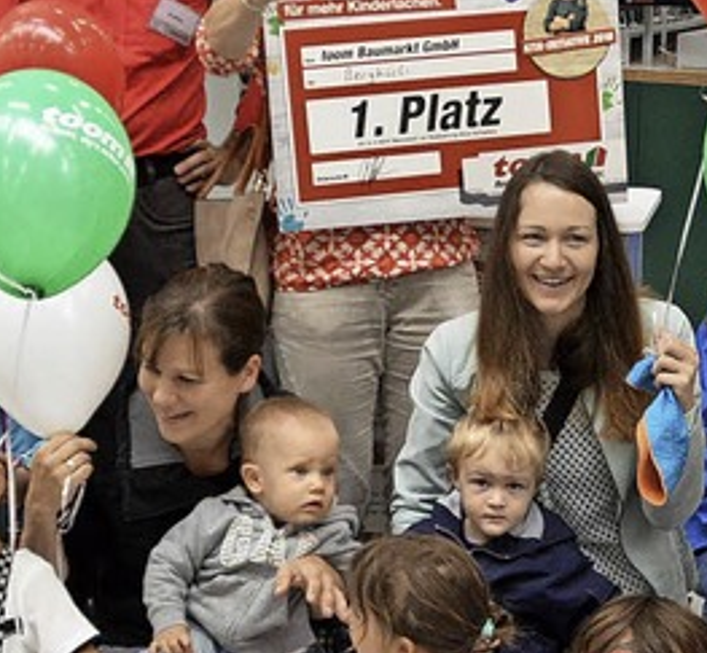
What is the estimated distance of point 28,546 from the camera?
2.92 metres

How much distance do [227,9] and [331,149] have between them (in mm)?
321

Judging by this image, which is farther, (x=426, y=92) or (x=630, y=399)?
(x=426, y=92)

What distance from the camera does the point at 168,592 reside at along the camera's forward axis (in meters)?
2.92

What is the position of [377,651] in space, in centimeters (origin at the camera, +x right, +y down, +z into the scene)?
(3, 43, 250)

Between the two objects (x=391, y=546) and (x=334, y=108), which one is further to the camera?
(x=334, y=108)

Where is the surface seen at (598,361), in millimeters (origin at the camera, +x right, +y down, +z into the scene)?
(382, 54, 2929)

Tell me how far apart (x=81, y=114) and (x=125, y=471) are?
0.75 metres

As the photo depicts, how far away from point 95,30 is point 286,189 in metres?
0.45

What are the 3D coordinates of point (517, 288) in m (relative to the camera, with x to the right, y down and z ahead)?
(0.25, -0.06, 2.90)

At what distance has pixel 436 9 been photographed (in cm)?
339

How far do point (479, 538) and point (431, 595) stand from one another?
0.41 m

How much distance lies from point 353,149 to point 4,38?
659 millimetres

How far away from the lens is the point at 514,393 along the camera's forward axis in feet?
9.47

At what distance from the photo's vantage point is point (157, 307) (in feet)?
10.1

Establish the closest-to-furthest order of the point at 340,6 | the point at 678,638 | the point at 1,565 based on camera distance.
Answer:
the point at 678,638 → the point at 1,565 → the point at 340,6

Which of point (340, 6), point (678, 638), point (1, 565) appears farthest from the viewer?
point (340, 6)

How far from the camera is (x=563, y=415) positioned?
116 inches

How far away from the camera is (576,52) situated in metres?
3.47

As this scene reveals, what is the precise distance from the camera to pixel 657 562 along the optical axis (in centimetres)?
294

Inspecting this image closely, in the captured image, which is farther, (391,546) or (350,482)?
(350,482)

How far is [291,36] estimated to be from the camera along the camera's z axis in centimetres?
336

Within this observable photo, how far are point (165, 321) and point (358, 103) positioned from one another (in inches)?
24.6
